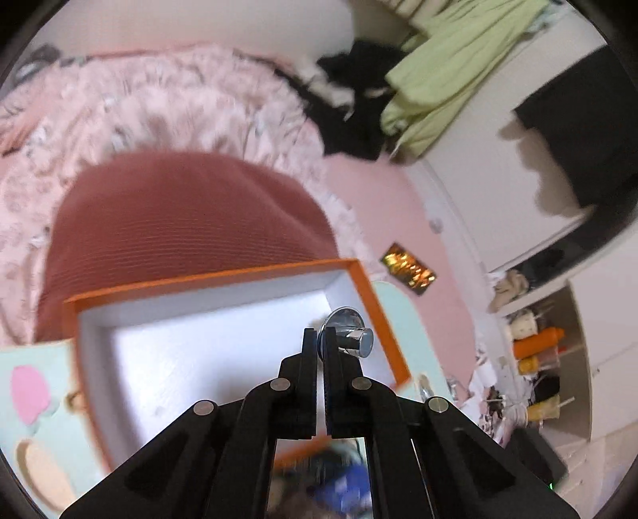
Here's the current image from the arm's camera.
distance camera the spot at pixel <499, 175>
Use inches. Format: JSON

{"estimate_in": 24.7}

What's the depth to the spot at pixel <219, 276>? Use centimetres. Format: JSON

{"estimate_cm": 15.8}

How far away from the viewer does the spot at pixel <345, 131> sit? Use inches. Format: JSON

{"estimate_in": 32.4}

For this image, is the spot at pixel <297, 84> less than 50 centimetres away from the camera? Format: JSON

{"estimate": false}

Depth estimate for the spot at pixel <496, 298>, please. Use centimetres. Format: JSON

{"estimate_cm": 68.3}

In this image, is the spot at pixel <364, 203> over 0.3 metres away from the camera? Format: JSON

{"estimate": true}

